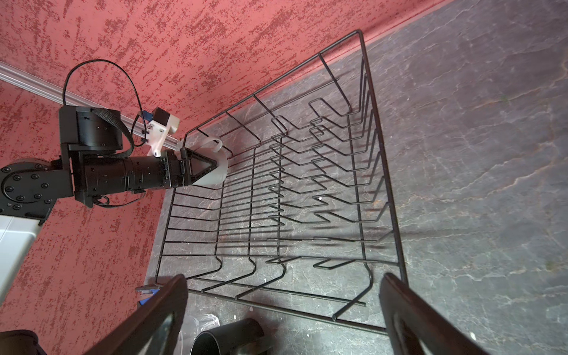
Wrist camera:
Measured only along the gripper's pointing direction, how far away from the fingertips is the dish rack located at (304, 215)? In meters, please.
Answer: Counting only the direction the gripper points, the dish rack located at (304, 215) is ahead of the jaw tips by 0.238 m.
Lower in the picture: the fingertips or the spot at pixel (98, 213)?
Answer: The fingertips are lower in the picture.
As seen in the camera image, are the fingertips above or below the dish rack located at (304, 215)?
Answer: In the camera image, the fingertips are below the dish rack located at (304, 215).
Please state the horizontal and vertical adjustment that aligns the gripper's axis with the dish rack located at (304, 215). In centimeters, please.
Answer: Aligning the claw with the dish rack located at (304, 215) in the gripper's own frame takes 4.9 cm to the right and 14.7 cm down.
